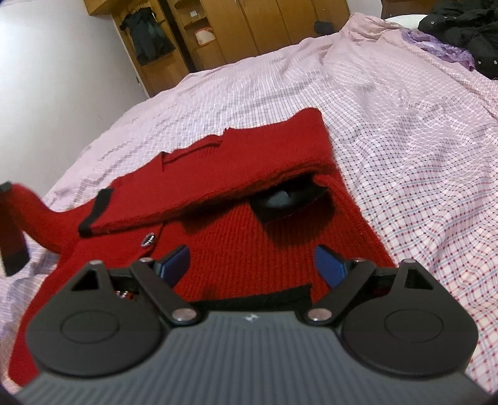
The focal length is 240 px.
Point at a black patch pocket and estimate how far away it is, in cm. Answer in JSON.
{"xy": [289, 202], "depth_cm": 20.7}
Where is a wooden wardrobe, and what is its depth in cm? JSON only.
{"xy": [265, 28], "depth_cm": 211.8}
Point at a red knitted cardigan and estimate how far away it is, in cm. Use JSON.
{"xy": [249, 224], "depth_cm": 20.7}
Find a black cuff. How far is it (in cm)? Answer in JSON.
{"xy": [93, 212], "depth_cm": 34.7}
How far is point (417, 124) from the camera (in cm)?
25.2
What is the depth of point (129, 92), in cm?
279.7
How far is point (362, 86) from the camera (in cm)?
38.1
